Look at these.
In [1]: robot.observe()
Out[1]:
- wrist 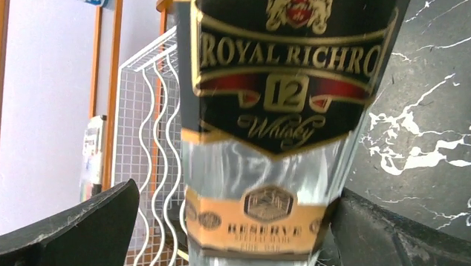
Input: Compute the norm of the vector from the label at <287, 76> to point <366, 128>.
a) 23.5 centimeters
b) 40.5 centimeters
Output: a
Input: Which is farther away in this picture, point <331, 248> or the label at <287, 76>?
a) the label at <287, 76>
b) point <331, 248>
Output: b
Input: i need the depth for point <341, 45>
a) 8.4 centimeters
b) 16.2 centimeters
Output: a
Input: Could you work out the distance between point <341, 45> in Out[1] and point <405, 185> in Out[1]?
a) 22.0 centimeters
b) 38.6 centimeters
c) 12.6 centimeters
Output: a
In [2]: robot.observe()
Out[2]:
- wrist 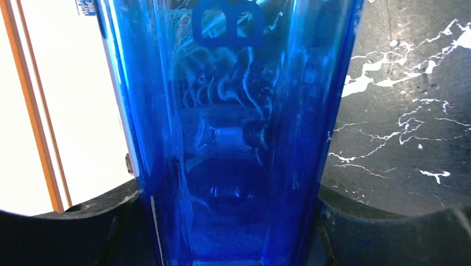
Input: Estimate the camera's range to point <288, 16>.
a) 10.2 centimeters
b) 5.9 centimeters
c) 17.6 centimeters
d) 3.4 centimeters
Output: b
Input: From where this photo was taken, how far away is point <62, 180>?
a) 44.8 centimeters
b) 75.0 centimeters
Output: a
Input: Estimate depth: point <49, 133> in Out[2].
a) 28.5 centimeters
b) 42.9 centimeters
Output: b
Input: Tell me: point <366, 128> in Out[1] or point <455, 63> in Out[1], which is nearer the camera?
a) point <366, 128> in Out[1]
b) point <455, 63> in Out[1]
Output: b
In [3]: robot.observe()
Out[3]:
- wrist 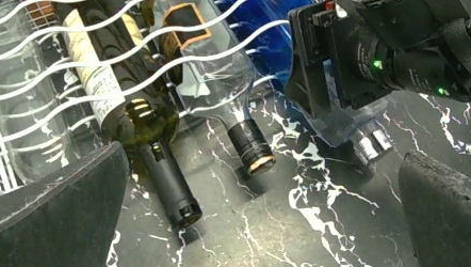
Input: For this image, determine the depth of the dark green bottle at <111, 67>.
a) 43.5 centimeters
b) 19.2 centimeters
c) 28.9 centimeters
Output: a
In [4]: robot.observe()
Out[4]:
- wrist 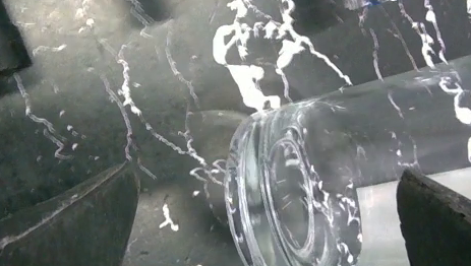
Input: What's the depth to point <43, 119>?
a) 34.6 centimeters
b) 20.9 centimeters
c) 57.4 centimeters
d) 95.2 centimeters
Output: b
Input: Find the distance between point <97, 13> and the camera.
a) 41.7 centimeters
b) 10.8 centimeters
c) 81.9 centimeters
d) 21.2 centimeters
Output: d
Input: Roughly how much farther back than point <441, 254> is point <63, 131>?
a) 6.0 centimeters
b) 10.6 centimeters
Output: b
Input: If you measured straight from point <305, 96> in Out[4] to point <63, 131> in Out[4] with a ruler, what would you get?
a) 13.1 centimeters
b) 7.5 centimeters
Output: a
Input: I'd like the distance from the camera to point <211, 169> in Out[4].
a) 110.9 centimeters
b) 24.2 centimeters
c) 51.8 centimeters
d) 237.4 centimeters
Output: b
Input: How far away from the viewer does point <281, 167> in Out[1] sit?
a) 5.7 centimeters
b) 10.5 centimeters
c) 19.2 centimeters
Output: b
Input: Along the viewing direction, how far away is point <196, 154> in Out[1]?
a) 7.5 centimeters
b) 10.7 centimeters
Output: b
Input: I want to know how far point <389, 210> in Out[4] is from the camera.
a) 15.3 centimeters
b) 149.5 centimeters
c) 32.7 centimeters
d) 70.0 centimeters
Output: a
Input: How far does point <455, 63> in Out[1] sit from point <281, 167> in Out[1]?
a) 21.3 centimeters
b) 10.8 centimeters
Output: a
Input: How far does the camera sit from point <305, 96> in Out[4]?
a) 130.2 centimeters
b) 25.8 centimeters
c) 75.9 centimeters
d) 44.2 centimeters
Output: b
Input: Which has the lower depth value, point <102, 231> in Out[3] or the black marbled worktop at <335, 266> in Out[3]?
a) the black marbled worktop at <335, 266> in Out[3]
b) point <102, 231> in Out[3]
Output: b
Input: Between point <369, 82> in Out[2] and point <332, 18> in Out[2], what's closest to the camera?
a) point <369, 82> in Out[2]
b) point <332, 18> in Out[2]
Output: b
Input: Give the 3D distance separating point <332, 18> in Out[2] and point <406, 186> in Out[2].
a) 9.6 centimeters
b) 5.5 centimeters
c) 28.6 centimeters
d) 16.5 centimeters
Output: d
